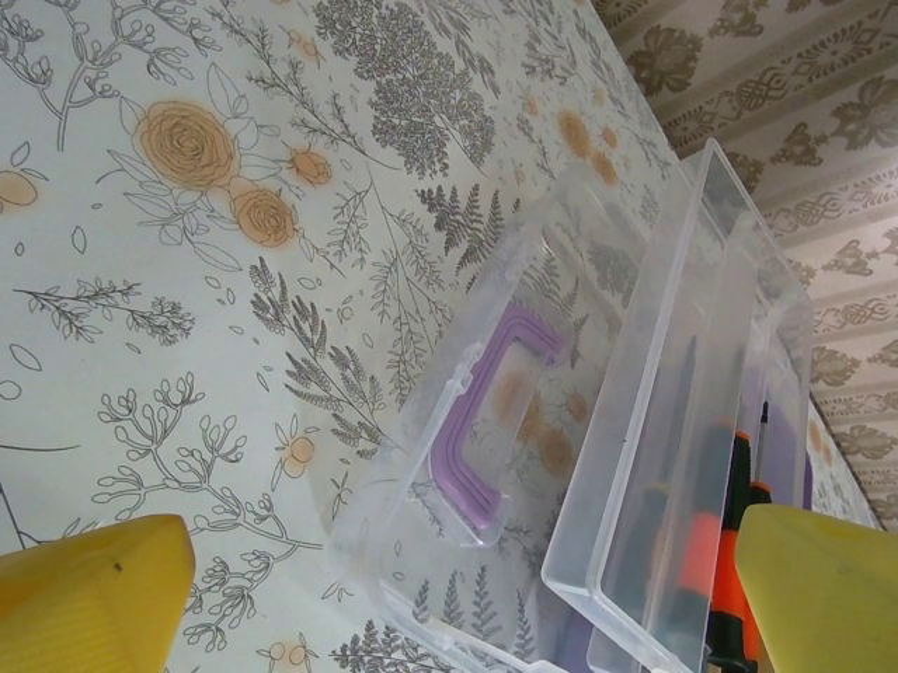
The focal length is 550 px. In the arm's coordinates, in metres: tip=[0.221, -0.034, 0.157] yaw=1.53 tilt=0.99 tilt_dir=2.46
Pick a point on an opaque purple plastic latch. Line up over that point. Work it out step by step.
Opaque purple plastic latch: at (451, 422)
Where the gripper would land: (192, 519)
Gap right in the image ≈ 0.124 m
Gap up in the image ≈ 0.045 m
Image right, in the arm's axes = (cos(yaw), sin(yaw)) = (cos(1.53), sin(1.53)) = (0.041, 0.999)
Image up, in the arm's axes = (-sin(yaw), cos(yaw)) = (-0.999, 0.041)
Move = gap right · image right + gap up · image up = 0.124 · (0.041, 0.999) + 0.045 · (-0.999, 0.041) = (-0.040, 0.126) m
Goal = tip + move = (0.221, -0.034) + (-0.040, 0.126) = (0.181, 0.092) m
Length of the move = √((-0.040)² + 0.126²) = 0.132 m
Lined up before the move (within 0.02 m)? 0.132 ≥ 0.02, so no
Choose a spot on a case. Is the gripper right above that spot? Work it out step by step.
Case: at (619, 463)
Where the gripper would land: (192, 519)
Gap right in the image ≈ 0.087 m
Gap up in the image ≈ 0.017 m
Image right, in the arm's axes = (cos(yaw), sin(yaw)) = (cos(1.53), sin(1.53)) = (0.041, 0.999)
Image up, in the arm's axes = (-sin(yaw), cos(yaw)) = (-0.999, 0.041)
Move = gap right · image right + gap up · image up = 0.087 · (0.041, 0.999) + 0.017 · (-0.999, 0.041) = (-0.013, 0.088) m
Goal = tip + move = (0.221, -0.034) + (-0.013, 0.088) = (0.208, 0.054) m
Length of the move = √((-0.013)² + 0.088²) = 0.089 m
Lined up (within 0.02 m)? 0.089 ≥ 0.02, so no
